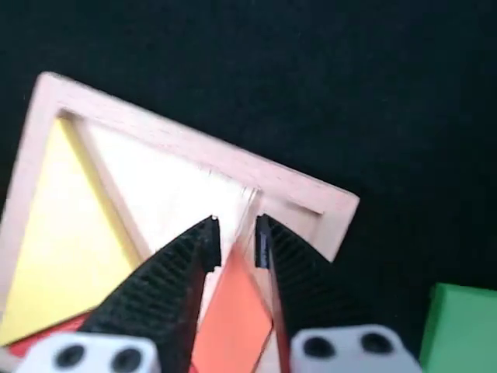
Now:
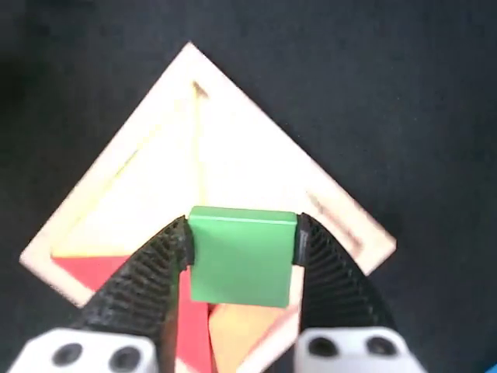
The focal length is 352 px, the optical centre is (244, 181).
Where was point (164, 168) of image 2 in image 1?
[74, 212]
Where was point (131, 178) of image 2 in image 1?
[46, 234]
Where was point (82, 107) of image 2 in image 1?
out of view
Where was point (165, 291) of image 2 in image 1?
on the gripper
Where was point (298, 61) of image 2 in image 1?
[172, 49]
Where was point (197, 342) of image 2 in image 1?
out of view
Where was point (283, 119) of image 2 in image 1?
[180, 116]
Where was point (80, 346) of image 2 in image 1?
on the gripper
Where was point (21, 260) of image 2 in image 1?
out of view
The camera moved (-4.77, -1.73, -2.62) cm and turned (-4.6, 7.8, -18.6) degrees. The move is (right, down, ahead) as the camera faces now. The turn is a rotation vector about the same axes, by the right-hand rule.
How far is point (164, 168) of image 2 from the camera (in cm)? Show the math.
Match in image 1: (74, 212)
Lens distortion: small
With the camera's turn undone = (74, 212) rotated by (4.6, -7.8, 18.6) degrees = (14, 117)
Shift in x = 14 − 164 = -150 px
Pixels from centre = 14 − 244 = -230 px
Depth = (focal length × move right − pixels from centre × move ahead) ÷ shift = (352 × (-4.77) − (-230) × (-2.62)) ÷ (-150) = (-1679.04 − 602.6) ÷ (-150) = -2281.64 ÷ (-150) = 15.2 cm
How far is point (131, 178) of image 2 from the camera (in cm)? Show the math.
Match in image 1: (46, 234)
Lens distortion: small
With the camera's turn undone = (46, 234) rotated by (4.6, -7.8, 18.6) degrees = (-24, 129)
Shift in x = -24 − 131 = -155 px
Pixels from centre = -24 − 244 = -268 px
Depth = (focal length × move right − pixels from centre × move ahead) ÷ shift = (352 × (-4.77) − (-268) × (-2.62)) ÷ (-155) = (-1679.04 − 702.16) ÷ (-155) = -2381.2 ÷ (-155) = 15.4 cm
